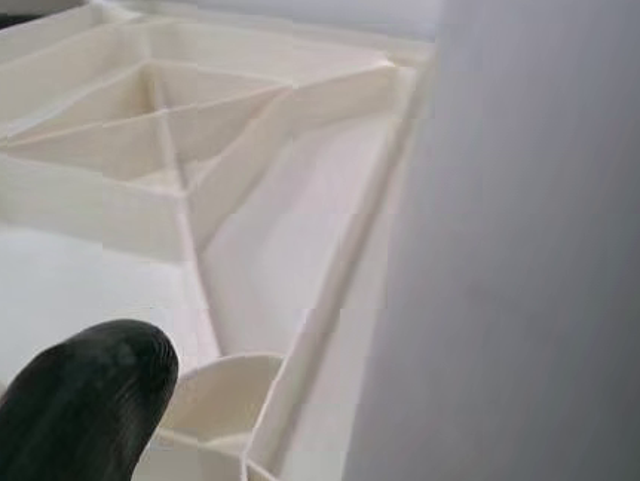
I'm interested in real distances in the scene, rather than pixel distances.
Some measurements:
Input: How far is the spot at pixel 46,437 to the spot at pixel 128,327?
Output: 3 cm
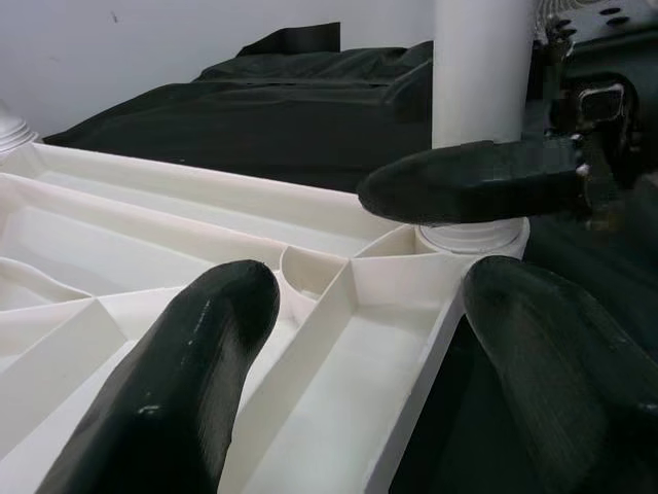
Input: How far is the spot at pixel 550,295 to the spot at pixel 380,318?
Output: 13 cm
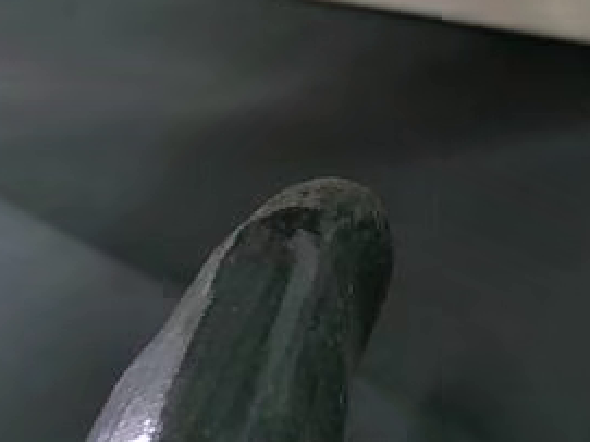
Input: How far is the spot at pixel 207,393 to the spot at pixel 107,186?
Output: 14 cm
